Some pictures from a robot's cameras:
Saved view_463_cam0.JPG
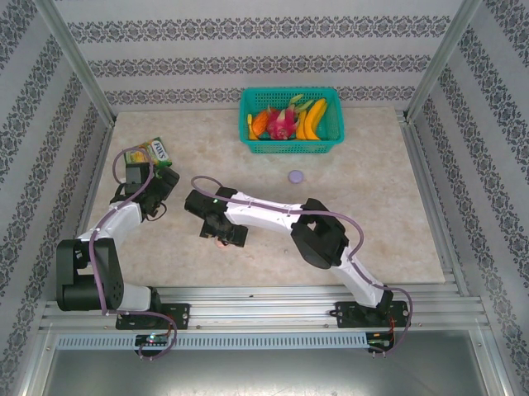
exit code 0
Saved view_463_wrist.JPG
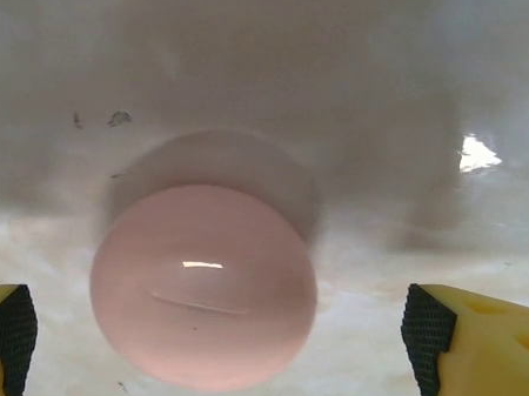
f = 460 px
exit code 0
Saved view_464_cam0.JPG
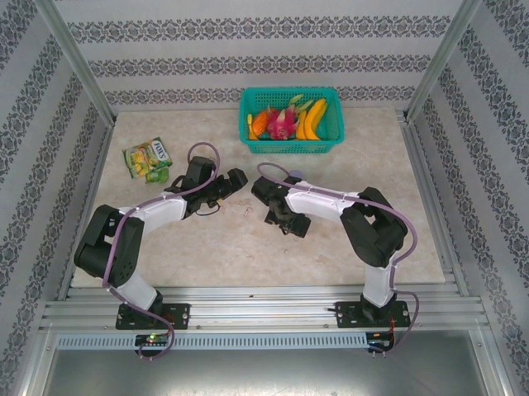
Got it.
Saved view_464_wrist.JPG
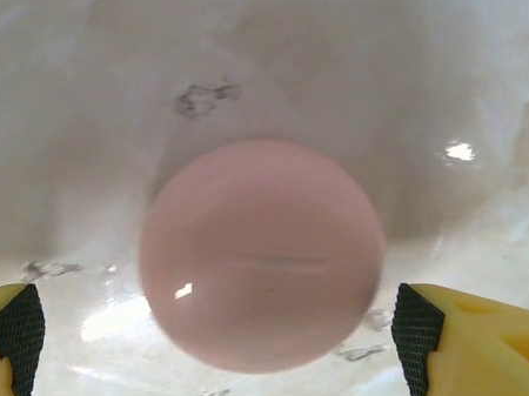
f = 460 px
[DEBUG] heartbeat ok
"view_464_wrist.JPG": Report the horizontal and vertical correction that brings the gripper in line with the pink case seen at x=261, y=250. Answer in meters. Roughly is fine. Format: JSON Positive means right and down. {"right_m": 0.01, "down_m": -0.01}
